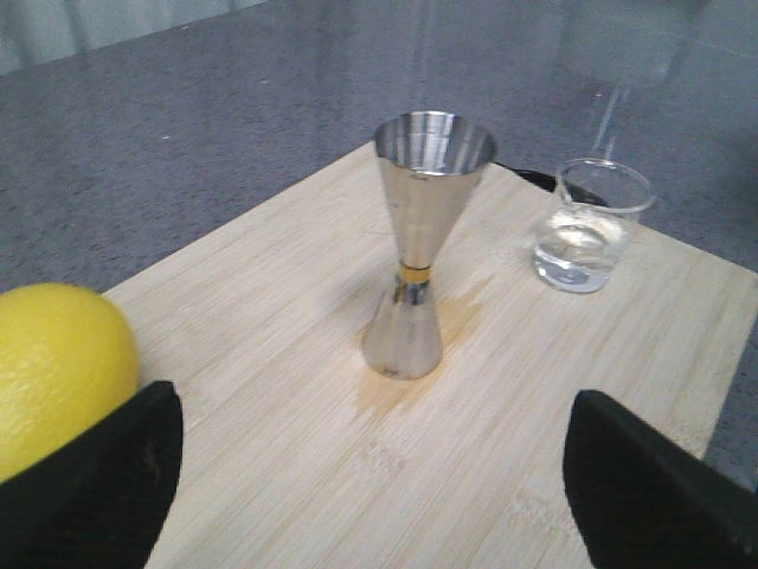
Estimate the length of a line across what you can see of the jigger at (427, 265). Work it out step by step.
True size ~ 12.2 cm
Opposite edges: (420, 376), (437, 112)
Size in the image = sqrt((437 - 420)**2 + (376 - 112)**2) = 265 px
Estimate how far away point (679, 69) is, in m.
0.654
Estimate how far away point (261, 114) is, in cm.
50.5
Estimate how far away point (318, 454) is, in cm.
24.4
